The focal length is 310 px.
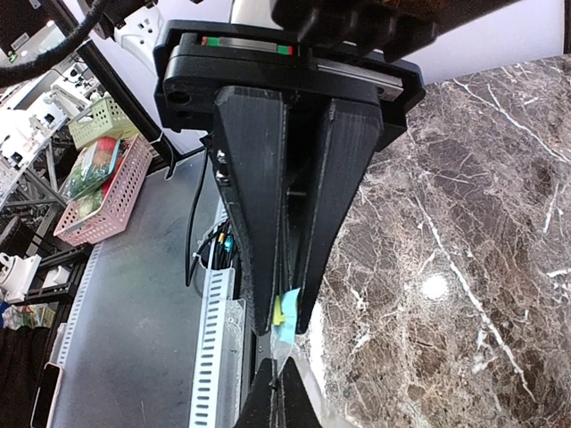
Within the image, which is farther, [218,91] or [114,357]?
[114,357]

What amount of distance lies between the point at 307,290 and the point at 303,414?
0.041 m

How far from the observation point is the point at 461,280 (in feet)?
0.916

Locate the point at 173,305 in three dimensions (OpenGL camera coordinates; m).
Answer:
(-0.155, -0.136, -0.427)

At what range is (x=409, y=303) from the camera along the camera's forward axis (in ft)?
0.956

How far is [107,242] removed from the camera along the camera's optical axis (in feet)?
2.058

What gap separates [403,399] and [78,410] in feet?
1.615

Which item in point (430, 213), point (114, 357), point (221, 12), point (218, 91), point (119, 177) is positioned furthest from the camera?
point (119, 177)

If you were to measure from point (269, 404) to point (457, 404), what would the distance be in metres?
0.252

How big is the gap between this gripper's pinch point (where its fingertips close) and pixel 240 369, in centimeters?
26.4

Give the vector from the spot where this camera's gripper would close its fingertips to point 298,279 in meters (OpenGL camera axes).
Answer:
(0.006, 0.031, -0.004)

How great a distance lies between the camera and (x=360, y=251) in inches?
14.10

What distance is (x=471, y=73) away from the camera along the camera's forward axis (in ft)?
1.551

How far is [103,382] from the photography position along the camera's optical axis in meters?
0.382

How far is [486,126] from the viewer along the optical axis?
15.08 inches

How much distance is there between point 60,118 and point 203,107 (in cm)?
416.2

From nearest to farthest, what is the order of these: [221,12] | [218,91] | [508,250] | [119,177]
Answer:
[218,91] < [508,250] < [221,12] < [119,177]

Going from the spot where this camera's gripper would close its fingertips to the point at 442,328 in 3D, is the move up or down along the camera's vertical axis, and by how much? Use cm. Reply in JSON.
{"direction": "down", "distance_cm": 6.1}

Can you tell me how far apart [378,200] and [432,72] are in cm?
31.7

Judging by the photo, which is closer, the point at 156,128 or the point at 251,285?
the point at 251,285

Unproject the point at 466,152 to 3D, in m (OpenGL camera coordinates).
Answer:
(0.269, 0.088, -0.374)

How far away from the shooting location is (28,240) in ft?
6.487

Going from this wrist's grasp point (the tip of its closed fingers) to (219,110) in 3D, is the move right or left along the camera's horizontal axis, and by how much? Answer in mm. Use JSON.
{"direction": "left", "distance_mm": 17}

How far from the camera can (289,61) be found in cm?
8.8

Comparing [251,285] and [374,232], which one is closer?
[251,285]

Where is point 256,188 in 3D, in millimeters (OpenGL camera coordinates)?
(-6, 7, -87)

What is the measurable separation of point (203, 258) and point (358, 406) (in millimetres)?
309
